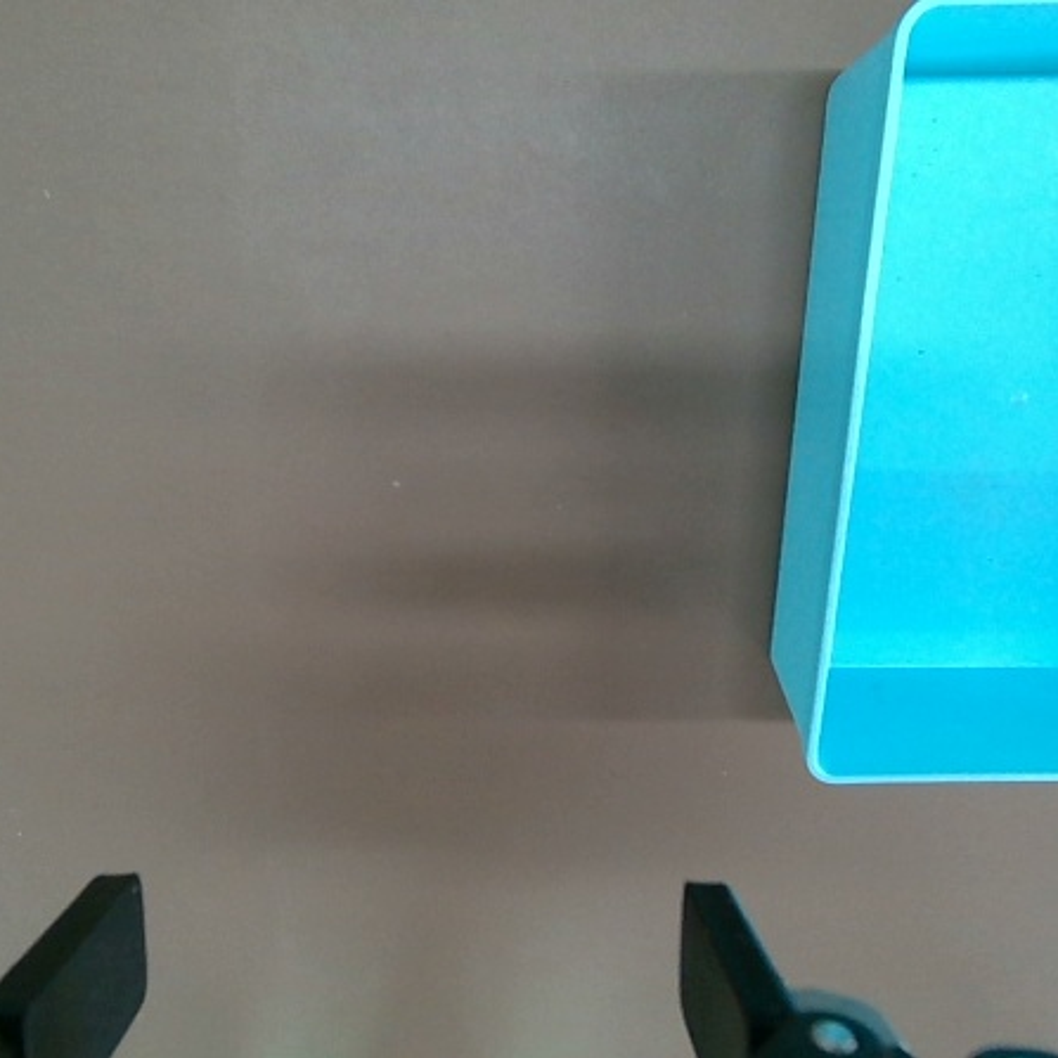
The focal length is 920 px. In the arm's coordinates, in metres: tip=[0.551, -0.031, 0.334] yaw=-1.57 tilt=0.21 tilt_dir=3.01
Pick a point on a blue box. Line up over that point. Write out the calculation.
Blue box: at (1004, 602)
Going straight down, the gripper lands at: (471, 480)
Offset right in the image ≈ 0.291 m
Offset up in the image ≈ -0.070 m
Image right, in the arm's axes = (cos(yaw), sin(yaw)) = (cos(-1.57), sin(-1.57)) = (0.001, -1.000)
Image up, in the arm's axes = (-sin(yaw), cos(yaw)) = (1.000, 0.001)
Move = offset right * image right + offset up * image up = 0.291 * (0.001, -1.000) + (-0.070) * (1.000, 0.001) = (-0.070, -0.291) m
Target = tip + move = (0.551, -0.031) + (-0.070, -0.291) = (0.481, -0.322) m
Length of the move = sqrt((-0.070)^2 + (-0.291)^2) = 0.299 m
Lined up before the move (within 0.02 m)? 0.299 >= 0.02, so no
